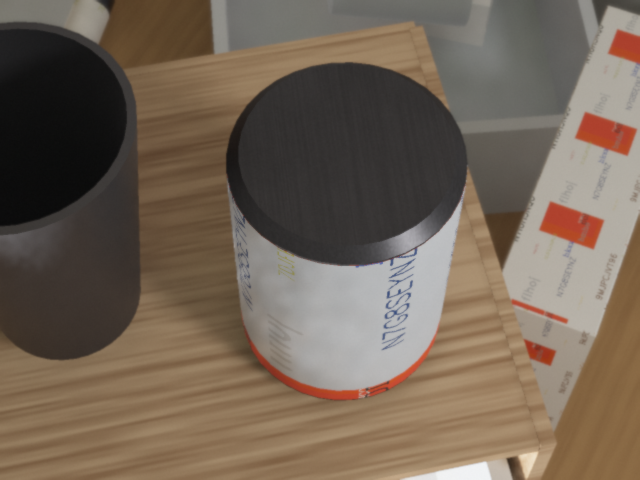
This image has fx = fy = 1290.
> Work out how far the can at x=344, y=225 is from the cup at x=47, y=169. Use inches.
about 5.5in
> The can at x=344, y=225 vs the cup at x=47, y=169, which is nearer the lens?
the can
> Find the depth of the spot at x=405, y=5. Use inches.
about 40.7in
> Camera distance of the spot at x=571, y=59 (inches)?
about 41.4in
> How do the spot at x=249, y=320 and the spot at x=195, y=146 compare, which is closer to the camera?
the spot at x=249, y=320
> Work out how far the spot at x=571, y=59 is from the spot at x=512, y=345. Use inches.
about 24.4in
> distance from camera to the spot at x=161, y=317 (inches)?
about 19.1in
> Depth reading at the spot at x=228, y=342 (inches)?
about 18.9in
